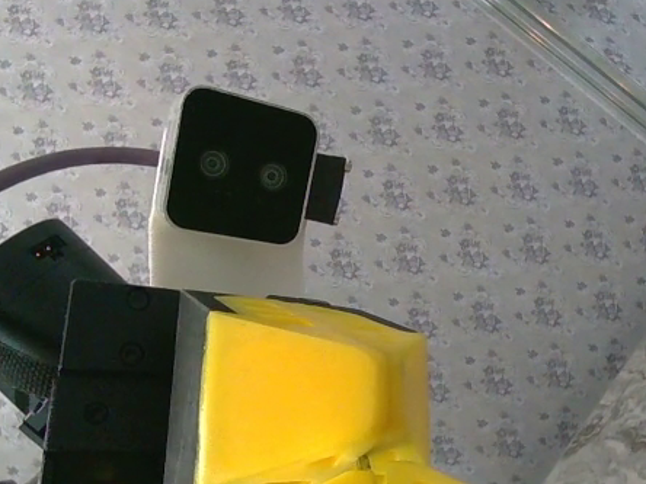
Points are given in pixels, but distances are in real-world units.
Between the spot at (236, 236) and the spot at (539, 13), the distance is 0.719 metres.
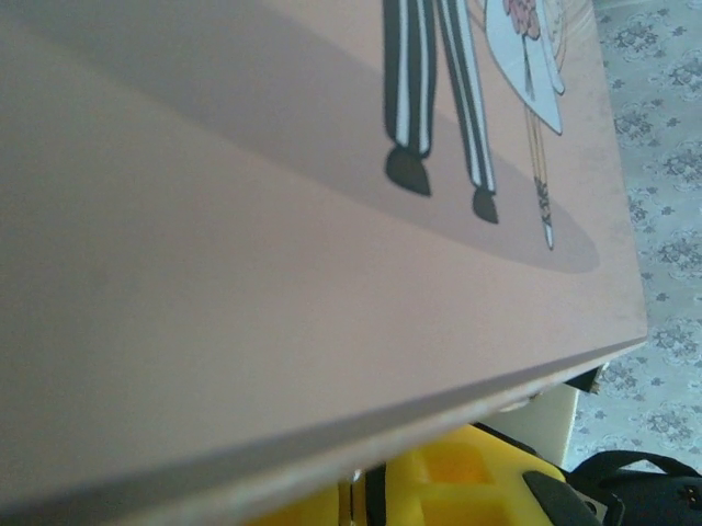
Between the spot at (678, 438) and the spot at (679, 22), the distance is 0.535 metres.
